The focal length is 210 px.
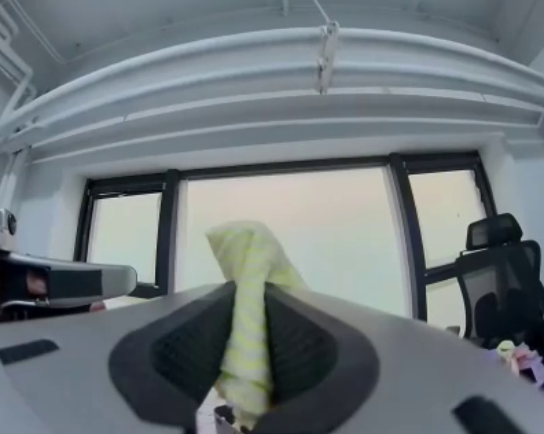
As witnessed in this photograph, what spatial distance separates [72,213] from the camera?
1.339 m

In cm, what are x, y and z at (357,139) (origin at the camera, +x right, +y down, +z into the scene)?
(54.4, -46.7, 119.5)

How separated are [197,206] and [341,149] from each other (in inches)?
44.06

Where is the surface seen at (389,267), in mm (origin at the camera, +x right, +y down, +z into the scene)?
(811, 362, 1368)

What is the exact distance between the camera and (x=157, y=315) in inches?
2.85

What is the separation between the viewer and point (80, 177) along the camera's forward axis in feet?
4.629

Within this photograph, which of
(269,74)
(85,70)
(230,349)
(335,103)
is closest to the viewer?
(230,349)

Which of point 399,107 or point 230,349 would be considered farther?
point 399,107

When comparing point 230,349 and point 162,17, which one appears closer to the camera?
point 230,349

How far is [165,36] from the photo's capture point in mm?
1357

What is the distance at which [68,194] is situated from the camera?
1286 millimetres

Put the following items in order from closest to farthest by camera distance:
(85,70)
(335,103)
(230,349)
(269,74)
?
(230,349) → (269,74) → (335,103) → (85,70)

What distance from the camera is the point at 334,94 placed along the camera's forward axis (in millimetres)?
1095

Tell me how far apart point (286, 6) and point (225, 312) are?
7.217ft

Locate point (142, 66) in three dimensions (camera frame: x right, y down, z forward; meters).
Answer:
(-0.626, -0.716, 0.724)

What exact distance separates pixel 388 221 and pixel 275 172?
35.25 inches

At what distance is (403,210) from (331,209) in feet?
1.682

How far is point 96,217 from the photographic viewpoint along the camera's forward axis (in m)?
1.511

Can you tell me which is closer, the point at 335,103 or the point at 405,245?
the point at 335,103

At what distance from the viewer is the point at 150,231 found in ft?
4.793

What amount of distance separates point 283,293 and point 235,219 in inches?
55.08

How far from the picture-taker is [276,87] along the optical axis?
988 millimetres

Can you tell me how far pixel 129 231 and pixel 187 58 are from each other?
1375 millimetres
